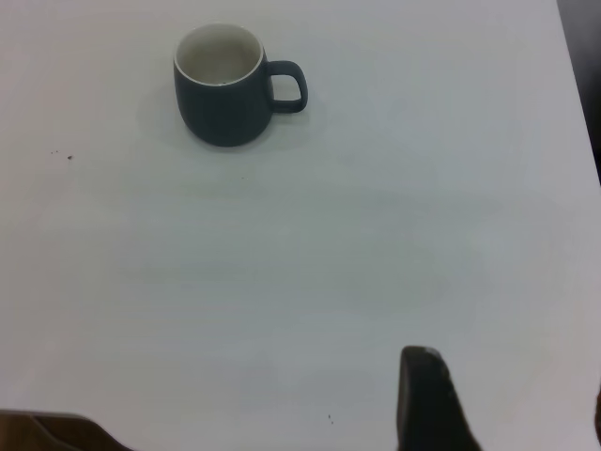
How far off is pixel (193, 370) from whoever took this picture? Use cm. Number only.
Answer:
46.5
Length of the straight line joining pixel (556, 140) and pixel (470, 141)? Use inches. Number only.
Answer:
3.3
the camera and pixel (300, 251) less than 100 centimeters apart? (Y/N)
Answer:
Y
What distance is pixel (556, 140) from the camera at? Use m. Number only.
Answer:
0.573
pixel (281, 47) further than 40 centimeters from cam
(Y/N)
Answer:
Y
